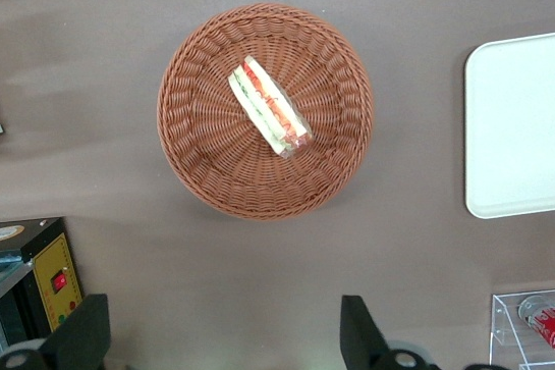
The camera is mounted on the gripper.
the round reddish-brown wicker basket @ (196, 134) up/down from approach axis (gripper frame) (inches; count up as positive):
1.6
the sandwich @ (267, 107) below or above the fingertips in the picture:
above
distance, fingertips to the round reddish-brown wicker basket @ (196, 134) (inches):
17.6
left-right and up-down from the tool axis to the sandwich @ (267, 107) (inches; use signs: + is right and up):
[1.0, 3.1]
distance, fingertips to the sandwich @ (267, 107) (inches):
14.0
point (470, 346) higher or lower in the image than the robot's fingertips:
lower
